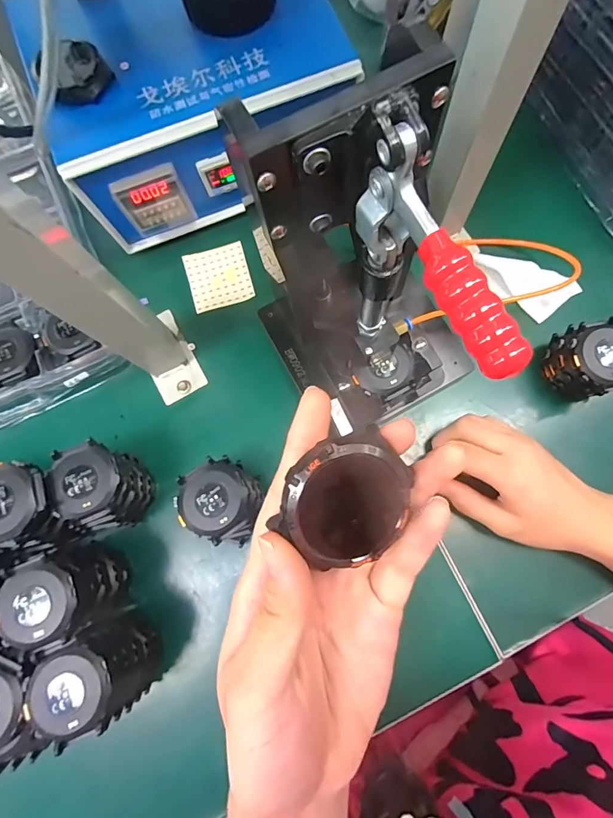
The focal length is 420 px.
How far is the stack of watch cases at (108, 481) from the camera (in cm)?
31.6
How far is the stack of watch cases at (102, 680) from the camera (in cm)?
27.6
